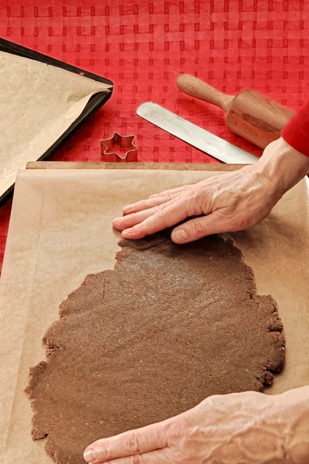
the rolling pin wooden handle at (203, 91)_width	0.9 inches.
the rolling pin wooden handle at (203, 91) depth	37.4 inches.
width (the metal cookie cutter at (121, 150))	1.9 inches.
